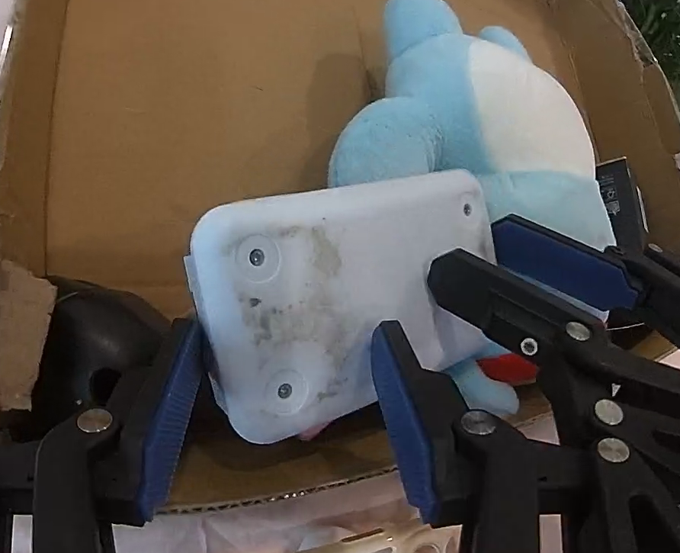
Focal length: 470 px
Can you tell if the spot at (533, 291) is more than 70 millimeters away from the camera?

Yes

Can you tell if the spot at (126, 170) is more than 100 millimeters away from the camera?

Yes

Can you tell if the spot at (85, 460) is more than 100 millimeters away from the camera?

No

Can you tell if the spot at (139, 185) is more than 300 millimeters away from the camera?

No

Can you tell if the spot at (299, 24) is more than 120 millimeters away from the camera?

Yes

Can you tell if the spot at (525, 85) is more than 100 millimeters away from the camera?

Yes

